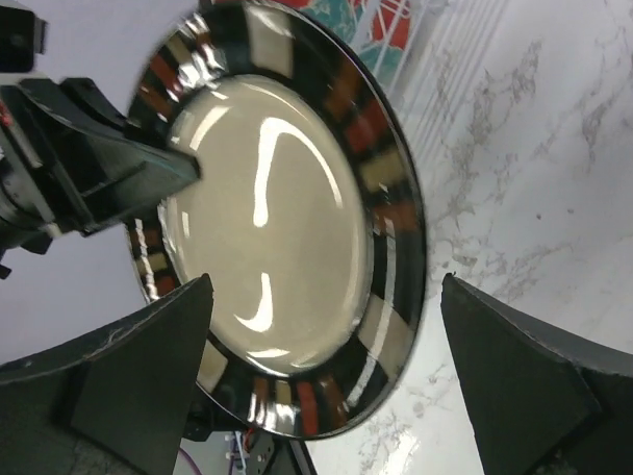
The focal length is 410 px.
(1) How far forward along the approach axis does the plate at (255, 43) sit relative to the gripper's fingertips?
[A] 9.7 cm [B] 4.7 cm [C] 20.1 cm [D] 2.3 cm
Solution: A
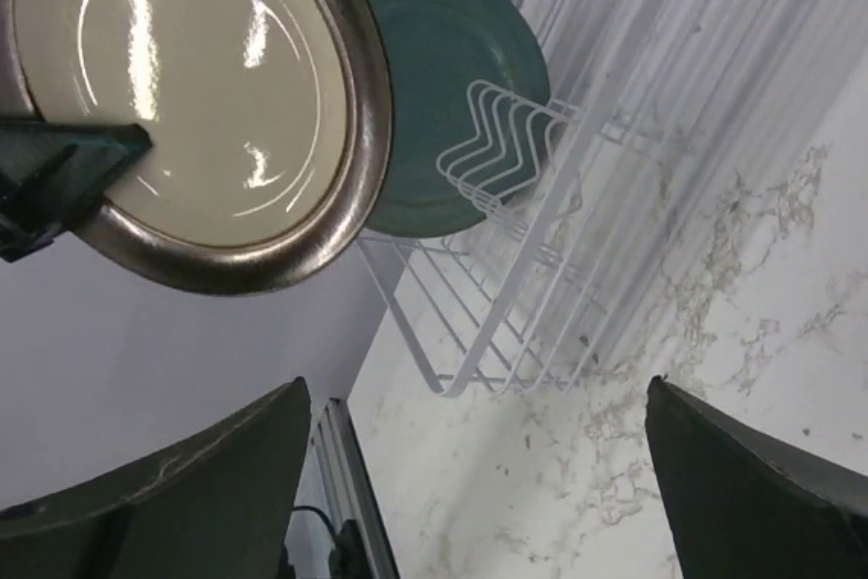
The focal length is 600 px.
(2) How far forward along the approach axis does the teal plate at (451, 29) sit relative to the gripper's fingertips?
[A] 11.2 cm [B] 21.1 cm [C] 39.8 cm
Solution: C
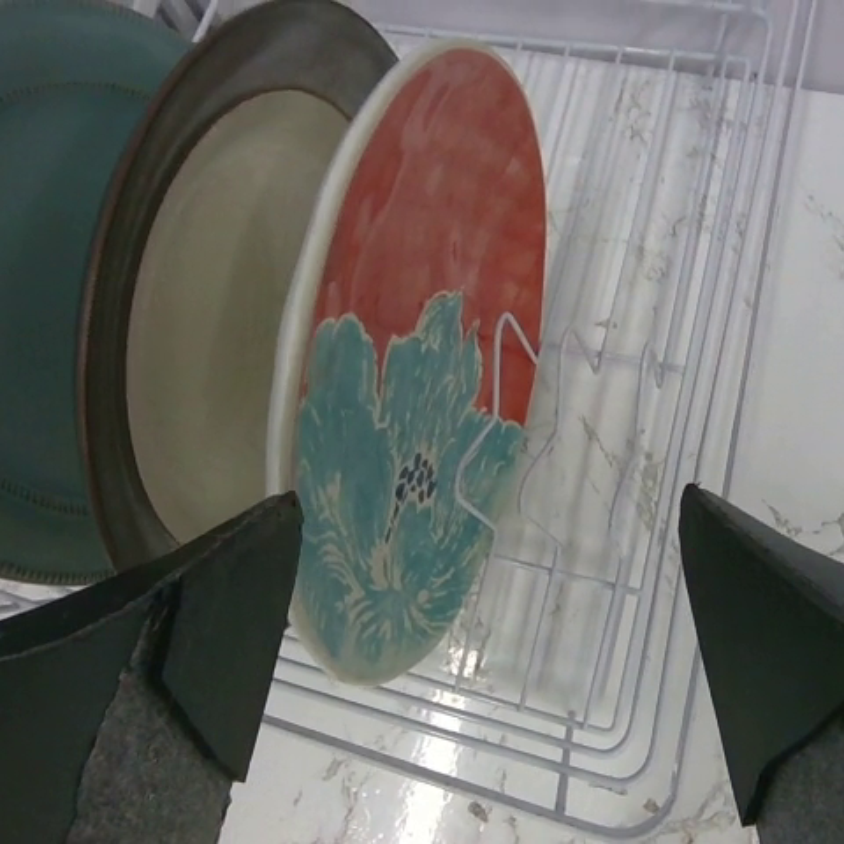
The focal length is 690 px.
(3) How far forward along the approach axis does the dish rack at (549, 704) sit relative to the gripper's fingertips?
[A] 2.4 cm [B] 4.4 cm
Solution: A
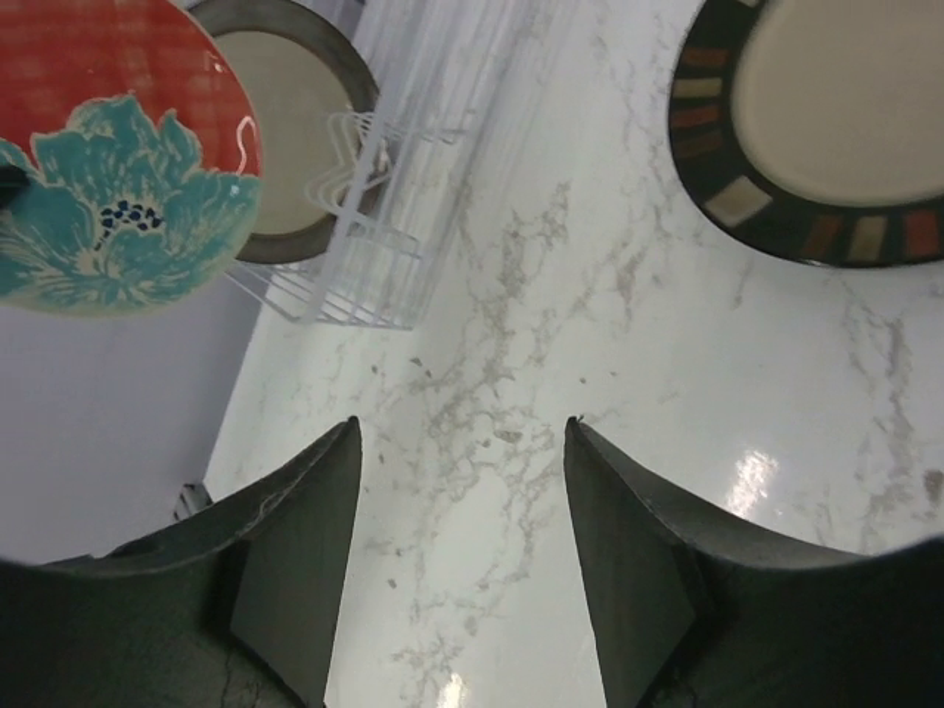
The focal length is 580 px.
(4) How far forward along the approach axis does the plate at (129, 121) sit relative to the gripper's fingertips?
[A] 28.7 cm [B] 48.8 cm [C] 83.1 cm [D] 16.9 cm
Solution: A
